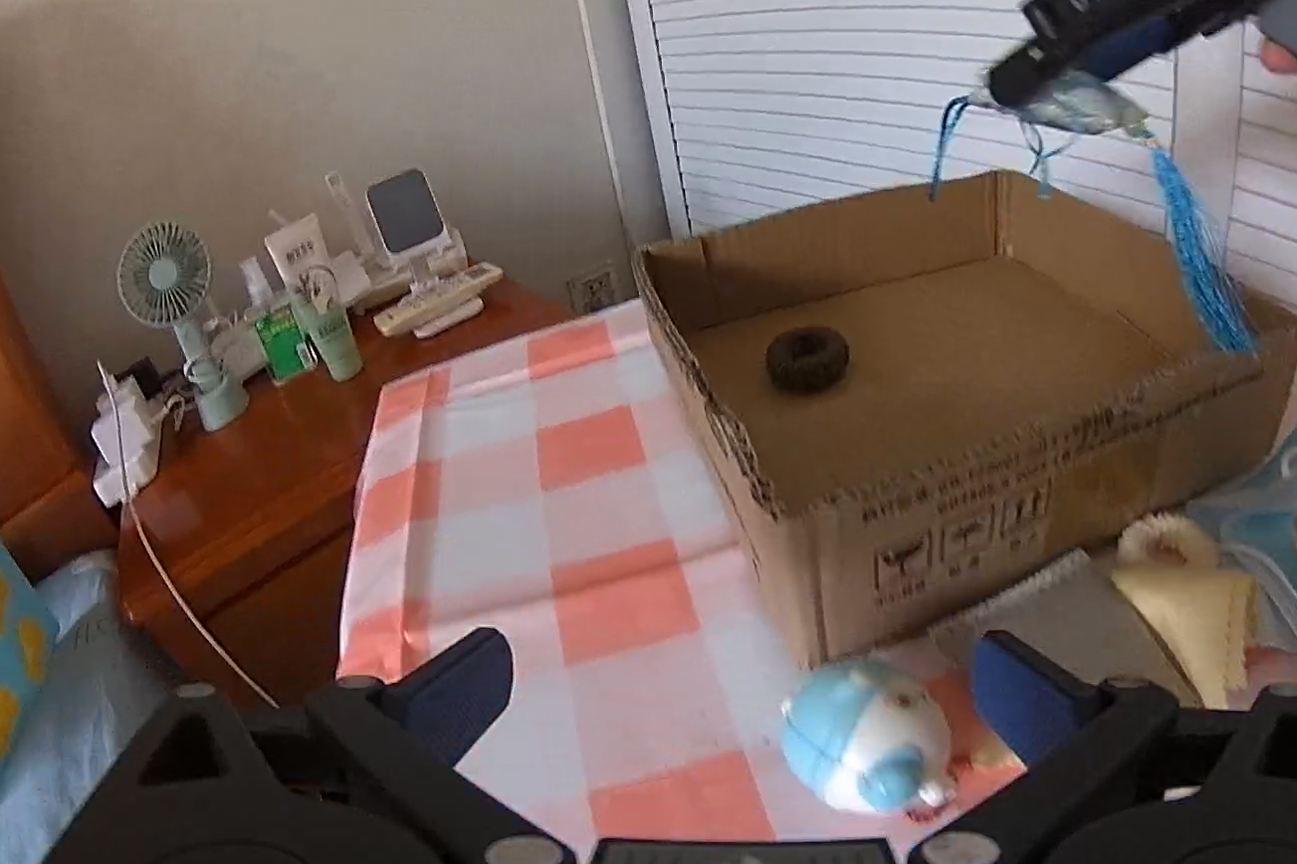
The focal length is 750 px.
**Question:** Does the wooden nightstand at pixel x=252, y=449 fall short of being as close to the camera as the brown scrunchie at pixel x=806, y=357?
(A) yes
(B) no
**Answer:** A

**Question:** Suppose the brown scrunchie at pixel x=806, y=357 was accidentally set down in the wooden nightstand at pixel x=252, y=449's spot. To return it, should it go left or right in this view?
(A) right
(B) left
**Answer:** A

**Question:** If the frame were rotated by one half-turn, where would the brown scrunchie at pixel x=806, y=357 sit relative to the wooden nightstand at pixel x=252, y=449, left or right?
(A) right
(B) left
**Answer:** B

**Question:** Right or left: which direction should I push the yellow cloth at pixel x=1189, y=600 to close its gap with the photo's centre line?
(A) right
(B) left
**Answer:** B

